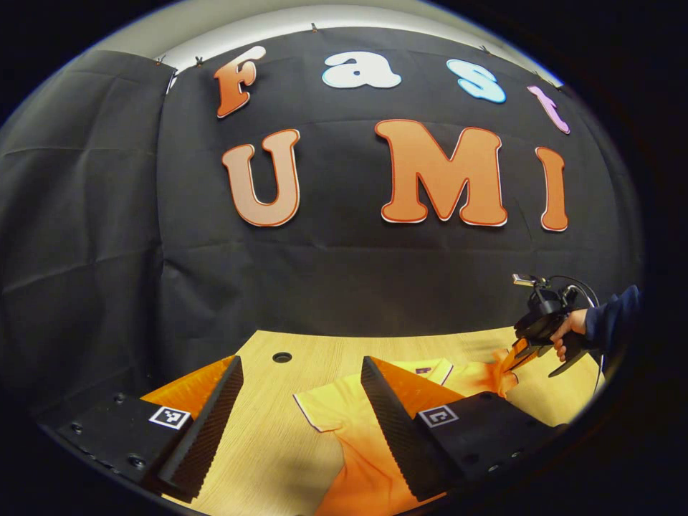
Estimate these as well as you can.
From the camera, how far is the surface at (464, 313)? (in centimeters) Around 61 centimeters.
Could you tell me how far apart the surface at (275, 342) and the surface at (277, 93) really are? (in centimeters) I get 83 centimeters.
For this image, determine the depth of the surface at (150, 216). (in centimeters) 56 centimeters, roughly.
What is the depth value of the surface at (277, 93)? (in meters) Estimated at 0.48 meters.
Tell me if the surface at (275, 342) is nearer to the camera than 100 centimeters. yes
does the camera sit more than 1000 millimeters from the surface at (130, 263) no
